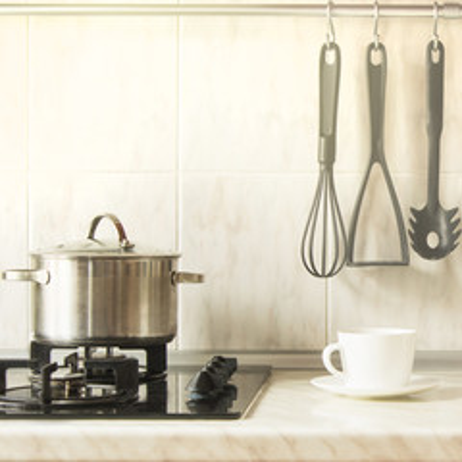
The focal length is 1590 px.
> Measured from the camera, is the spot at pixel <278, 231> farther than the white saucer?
yes
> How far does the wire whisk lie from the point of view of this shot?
roughly 2.14 m
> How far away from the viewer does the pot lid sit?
roughly 1.99 m
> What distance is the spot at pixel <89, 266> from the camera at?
roughly 1.95 m
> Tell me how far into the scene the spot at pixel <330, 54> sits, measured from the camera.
roughly 2.16 m
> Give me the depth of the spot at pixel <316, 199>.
roughly 2.15 m
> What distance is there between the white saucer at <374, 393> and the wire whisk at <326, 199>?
roughly 0.37 m
